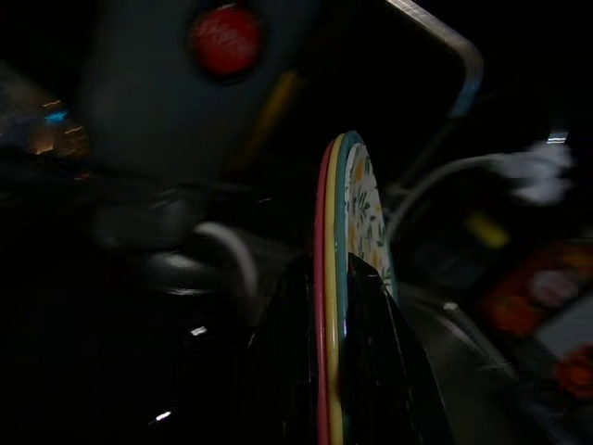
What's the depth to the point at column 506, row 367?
The depth is 58.7 centimeters.
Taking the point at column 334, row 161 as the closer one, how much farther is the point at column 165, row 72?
Approximately 10.2 centimeters.
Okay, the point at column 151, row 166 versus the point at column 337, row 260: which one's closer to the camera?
The point at column 337, row 260 is nearer the lens.
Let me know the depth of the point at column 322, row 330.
The camera is 7.5 centimeters from the point at column 322, row 330.
